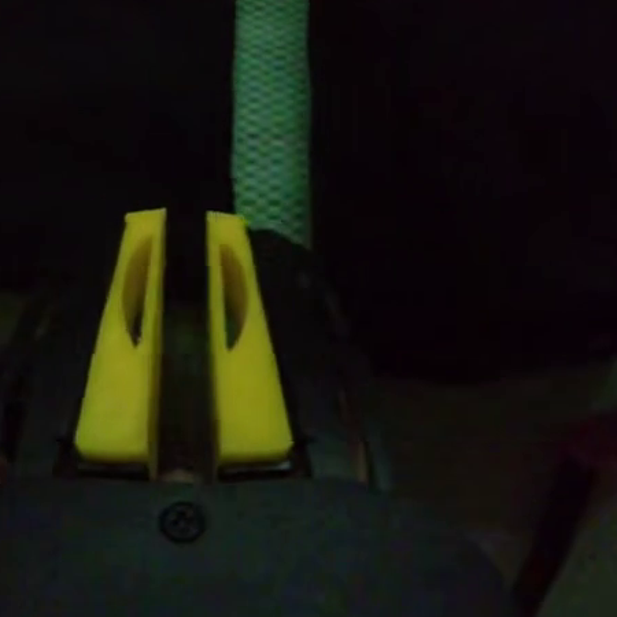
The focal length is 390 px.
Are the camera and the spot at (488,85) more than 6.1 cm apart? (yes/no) yes
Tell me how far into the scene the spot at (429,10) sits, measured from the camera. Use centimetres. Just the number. 13.8
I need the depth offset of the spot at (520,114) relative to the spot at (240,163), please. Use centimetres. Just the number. -5.4
